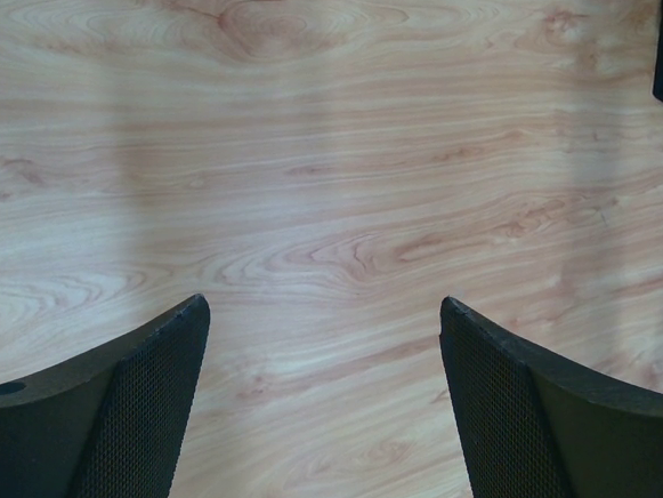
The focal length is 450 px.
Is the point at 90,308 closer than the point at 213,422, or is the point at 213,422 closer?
the point at 90,308

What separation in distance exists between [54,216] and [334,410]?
273 millimetres

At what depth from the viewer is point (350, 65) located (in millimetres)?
342

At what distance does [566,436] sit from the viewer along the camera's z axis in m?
0.070

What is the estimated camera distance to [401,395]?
429 mm

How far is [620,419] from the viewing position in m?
0.058

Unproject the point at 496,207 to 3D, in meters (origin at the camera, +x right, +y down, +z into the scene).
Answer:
(0.160, -0.040, 0.431)

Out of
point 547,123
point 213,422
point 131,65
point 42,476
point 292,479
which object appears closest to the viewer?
point 42,476

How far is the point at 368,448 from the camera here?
0.426 m

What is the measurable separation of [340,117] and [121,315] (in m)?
0.219

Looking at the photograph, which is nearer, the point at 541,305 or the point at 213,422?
the point at 213,422

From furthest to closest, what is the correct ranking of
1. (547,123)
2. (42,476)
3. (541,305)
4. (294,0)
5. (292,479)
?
(541,305) > (547,123) > (292,479) > (294,0) > (42,476)

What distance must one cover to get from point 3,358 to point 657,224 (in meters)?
0.671

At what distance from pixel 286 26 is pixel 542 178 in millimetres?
291

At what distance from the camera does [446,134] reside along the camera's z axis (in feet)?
1.281

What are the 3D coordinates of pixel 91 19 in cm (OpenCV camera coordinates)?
(-14.7, -14.1, 26.8)

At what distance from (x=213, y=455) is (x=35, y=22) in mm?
329

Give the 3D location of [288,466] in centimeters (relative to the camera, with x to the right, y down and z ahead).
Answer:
(-3.9, 19.2, 39.3)

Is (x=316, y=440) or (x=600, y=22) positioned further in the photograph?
(x=600, y=22)

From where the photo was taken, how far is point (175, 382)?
0.375ft

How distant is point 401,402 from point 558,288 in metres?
0.219

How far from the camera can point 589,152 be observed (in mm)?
468

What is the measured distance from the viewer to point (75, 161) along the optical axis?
280 mm
